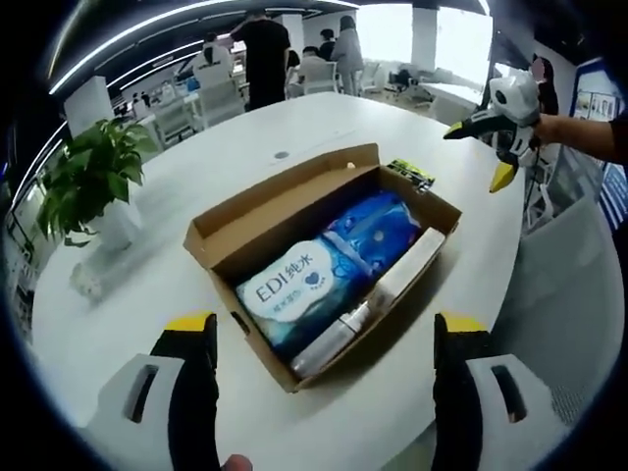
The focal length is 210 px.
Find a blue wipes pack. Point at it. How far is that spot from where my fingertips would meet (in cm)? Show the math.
Where the fingertips would meet: pixel (318, 307), depth: about 12.4 cm
Blue wipes pack: pixel (295, 298), depth: about 20.6 cm
Forward = object depth - fingertip depth = 20.6 - 12.4 = 8.2 cm
Right of the fingertips: about -2.5 cm
Down from the fingertips: about 2.4 cm
Straight-line distance = sqrt(forward^2 + right^2 + down^2) = sqrt(8.2^2 + (-2.5)^2 + 2.4^2) = 8.9 cm
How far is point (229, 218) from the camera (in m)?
0.35
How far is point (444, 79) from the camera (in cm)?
295.4
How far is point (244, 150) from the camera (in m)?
0.58
